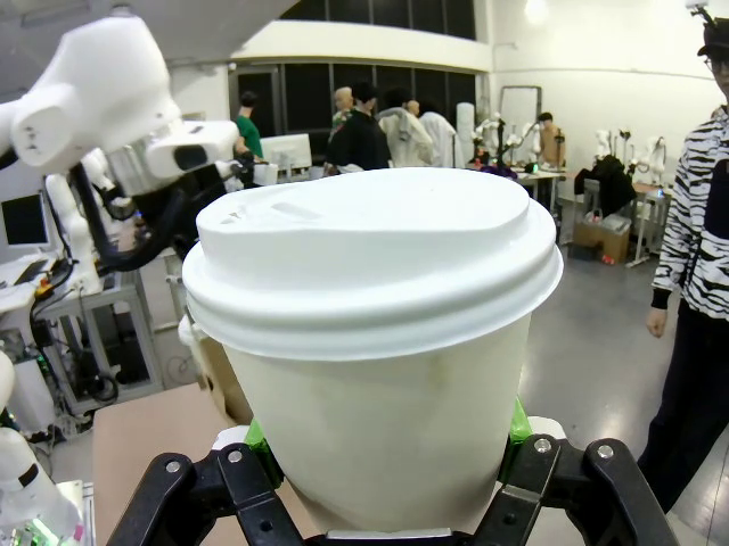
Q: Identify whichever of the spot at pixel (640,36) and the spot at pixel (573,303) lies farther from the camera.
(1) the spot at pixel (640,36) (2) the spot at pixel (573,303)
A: 1
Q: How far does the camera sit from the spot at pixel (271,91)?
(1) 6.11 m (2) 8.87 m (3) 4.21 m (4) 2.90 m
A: 1
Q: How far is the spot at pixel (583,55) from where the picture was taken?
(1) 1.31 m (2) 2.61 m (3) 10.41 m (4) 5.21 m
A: 4
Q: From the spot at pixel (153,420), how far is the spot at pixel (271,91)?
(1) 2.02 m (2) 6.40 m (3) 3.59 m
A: 2
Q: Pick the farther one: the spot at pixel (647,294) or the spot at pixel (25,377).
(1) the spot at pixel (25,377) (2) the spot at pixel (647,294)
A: 2
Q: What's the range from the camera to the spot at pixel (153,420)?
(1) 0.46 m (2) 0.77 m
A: 2
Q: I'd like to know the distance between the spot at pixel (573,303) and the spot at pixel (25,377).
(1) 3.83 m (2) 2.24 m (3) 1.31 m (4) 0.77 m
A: 1
